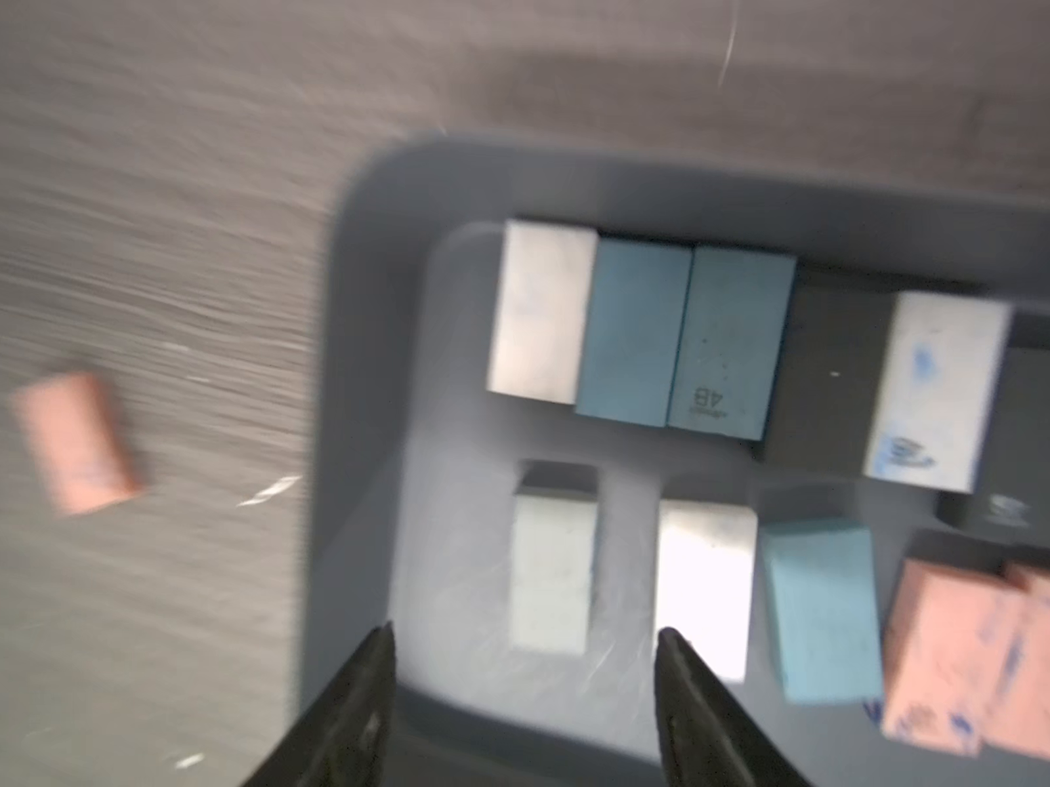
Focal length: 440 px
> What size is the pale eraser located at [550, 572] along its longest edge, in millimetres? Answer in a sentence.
The object referred to as the pale eraser located at [550, 572] is roughly 46 millimetres long.
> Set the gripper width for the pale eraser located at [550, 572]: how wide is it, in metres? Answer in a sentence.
In reality, the pale eraser located at [550, 572] is 0.025 metres wide.
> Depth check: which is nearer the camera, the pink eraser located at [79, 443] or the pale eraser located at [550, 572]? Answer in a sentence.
Comparing the pink eraser located at [79, 443] and the pale eraser located at [550, 572], the smaller distance from the camera belongs to the pale eraser.
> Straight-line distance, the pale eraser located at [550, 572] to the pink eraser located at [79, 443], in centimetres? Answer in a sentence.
The 3D distance between the pale eraser located at [550, 572] and the pink eraser located at [79, 443] comes to 17.1 centimetres.
